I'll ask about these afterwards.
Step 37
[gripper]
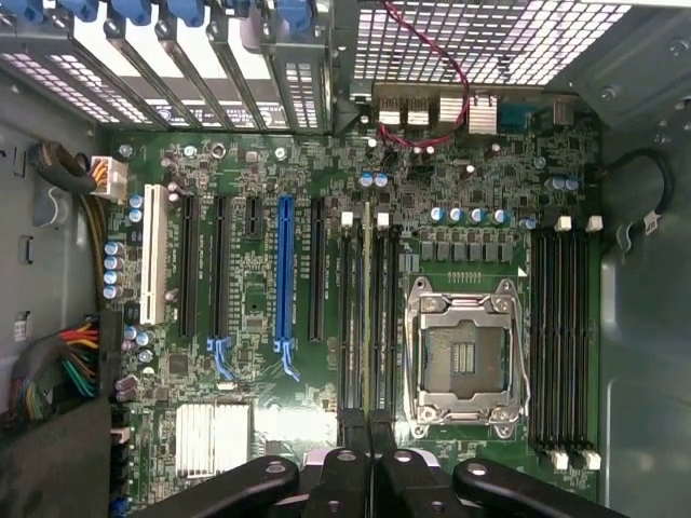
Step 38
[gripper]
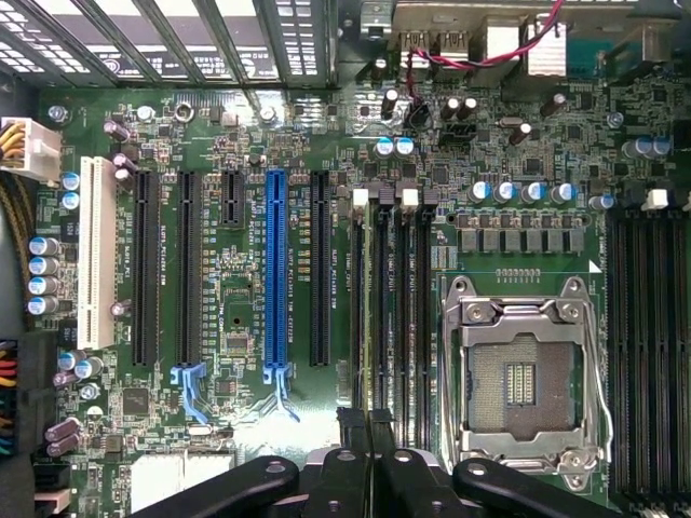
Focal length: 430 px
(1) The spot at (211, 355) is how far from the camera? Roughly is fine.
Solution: 0.20 m
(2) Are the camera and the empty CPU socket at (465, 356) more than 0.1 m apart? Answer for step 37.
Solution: yes
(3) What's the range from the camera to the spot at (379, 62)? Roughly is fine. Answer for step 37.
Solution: 0.22 m
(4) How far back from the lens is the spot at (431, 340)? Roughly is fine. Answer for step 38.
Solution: 0.20 m
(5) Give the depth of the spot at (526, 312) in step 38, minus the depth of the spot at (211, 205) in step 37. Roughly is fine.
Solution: -0.07 m
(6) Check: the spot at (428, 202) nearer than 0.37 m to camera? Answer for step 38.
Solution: yes
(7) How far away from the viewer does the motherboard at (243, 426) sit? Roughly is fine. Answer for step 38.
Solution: 0.20 m
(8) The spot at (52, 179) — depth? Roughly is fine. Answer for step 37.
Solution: 0.21 m
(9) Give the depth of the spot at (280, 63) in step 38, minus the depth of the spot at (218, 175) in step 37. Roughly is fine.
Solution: -0.09 m
